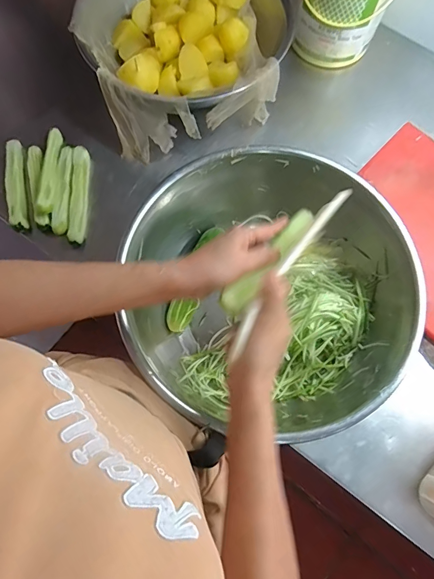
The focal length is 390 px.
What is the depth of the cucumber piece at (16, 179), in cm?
67.9
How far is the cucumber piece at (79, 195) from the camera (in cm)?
67.0
